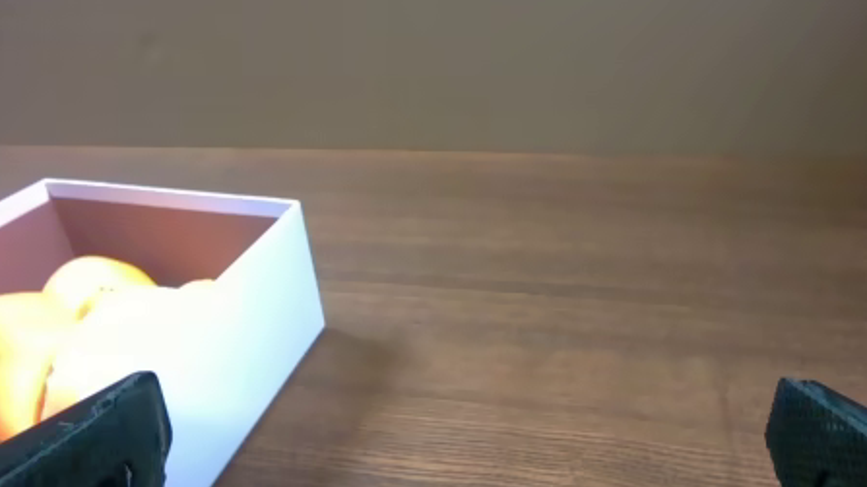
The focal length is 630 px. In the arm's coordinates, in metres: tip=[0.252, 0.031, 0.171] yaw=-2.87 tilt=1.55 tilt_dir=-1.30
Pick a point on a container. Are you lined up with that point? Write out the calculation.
Container: pixel (241, 336)
Spot straight below the gripper: below the image
Offset right in the image ≈ -0.127 m
Offset up in the image ≈ 0.173 m
Image right, in the arm's axes = (cos(yaw), sin(yaw)) = (cos(-2.87), sin(-2.87)) = (-0.963, -0.268)
Image up, in the arm's axes = (-sin(yaw), cos(yaw)) = (0.268, -0.963)
Move = offset right * image right + offset up * image up = -0.127 * (-0.963, -0.268) + 0.173 * (0.268, -0.963) = (0.169, -0.133) m
Goal = tip + move = (0.252, 0.031) + (0.169, -0.133) = (0.421, -0.102) m
Distance to move = sqrt(0.169^2 + (-0.133)^2) = 0.215 m
Lined up (within 0.02 m)? 0.215 >= 0.02, so no
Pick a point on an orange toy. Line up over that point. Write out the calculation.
Orange toy: pixel (6, 340)
Spot straight below the gripper: below the image
Offset right in the image ≈ -0.223 m
Offset up in the image ≈ 0.150 m
Image right, in the arm's axes = (cos(yaw), sin(yaw)) = (cos(-2.87), sin(-2.87)) = (-0.963, -0.268)
Image up, in the arm's axes = (-sin(yaw), cos(yaw)) = (0.268, -0.963)
Move = offset right * image right + offset up * image up = -0.223 * (-0.963, -0.268) + 0.150 * (0.268, -0.963) = (0.255, -0.085) m
Goal = tip + move = (0.252, 0.031) + (0.255, -0.085) = (0.507, -0.054) m
Distance to move = sqrt(0.255^2 + (-0.085)^2) = 0.269 m
Lined up before moving (within 0.02 m)? 0.269 >= 0.02, so no
